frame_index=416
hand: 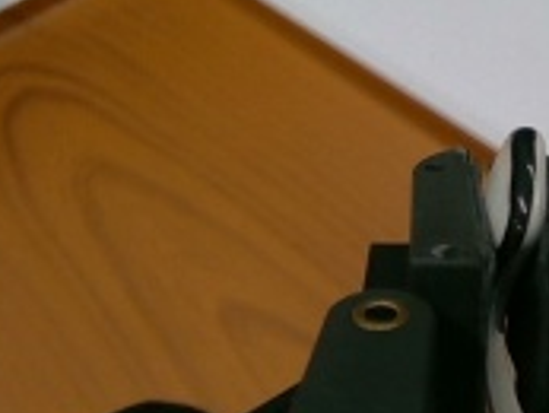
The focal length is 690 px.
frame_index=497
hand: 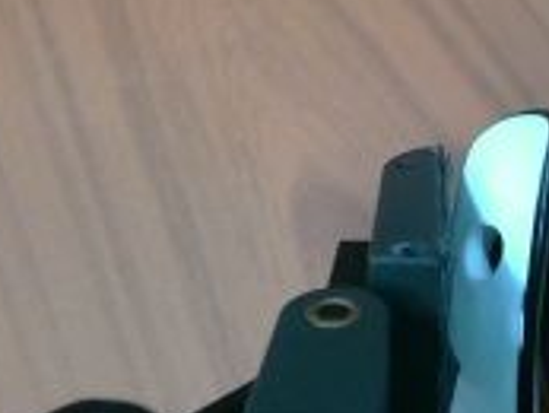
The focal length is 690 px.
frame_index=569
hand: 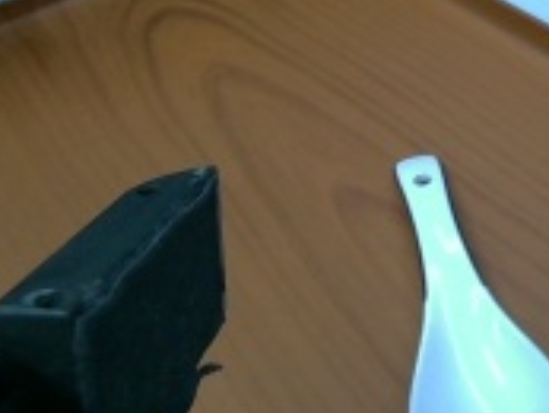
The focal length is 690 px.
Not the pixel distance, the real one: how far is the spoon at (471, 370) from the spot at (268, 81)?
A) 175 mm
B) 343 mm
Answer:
A)
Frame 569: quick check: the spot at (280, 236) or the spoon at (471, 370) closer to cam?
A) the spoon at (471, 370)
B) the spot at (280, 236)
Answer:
A)
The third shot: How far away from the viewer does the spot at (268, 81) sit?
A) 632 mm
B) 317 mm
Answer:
B)
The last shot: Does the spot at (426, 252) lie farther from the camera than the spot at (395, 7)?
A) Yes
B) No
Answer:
B)
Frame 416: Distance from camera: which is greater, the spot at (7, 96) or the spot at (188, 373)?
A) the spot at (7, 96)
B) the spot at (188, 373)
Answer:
A)
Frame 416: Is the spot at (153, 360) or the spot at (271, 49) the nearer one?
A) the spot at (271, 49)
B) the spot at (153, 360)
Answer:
B)
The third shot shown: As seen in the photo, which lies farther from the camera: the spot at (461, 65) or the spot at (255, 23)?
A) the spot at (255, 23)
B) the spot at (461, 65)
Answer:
A)
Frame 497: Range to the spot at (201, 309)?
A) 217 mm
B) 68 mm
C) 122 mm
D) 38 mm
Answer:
C)
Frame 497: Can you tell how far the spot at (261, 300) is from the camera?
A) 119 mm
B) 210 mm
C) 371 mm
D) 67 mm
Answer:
A)
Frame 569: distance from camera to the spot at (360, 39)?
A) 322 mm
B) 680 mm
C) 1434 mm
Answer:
A)
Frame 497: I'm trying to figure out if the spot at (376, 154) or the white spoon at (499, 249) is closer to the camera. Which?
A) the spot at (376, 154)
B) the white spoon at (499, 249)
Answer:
B)
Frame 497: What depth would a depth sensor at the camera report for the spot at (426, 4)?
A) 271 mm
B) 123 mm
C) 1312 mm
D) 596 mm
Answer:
B)
